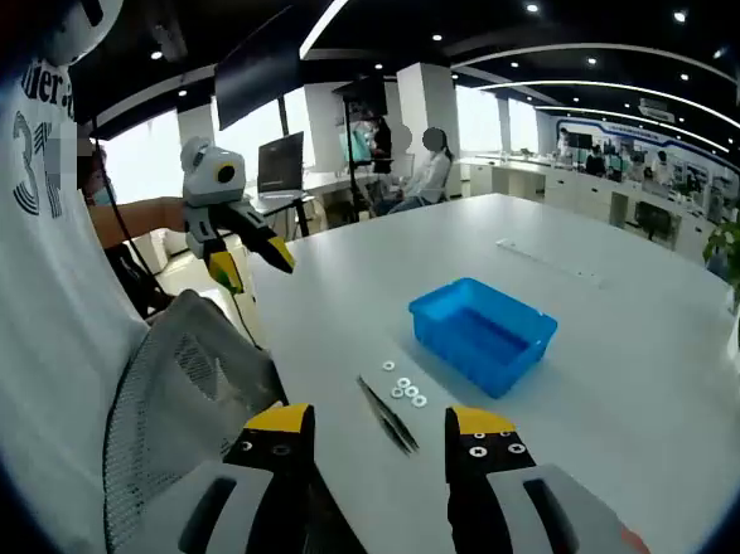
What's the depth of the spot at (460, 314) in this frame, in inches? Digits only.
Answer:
15.5
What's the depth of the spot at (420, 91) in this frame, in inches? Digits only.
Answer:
135.8
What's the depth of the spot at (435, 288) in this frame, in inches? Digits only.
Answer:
18.7
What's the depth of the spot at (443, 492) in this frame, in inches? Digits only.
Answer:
6.6
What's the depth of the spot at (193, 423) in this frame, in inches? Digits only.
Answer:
7.9
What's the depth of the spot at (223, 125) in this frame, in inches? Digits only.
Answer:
35.1
